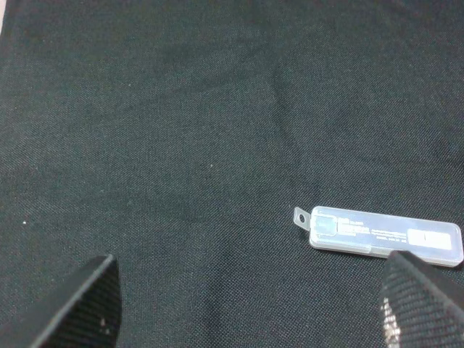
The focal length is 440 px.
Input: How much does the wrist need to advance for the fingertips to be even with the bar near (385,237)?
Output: In the gripper's forward direction, the gap from the tips to the bar near (385,237) measures 21.7 centimeters.
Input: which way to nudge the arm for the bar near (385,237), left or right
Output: To bring the tool in line with the bar near (385,237), nudge it right.
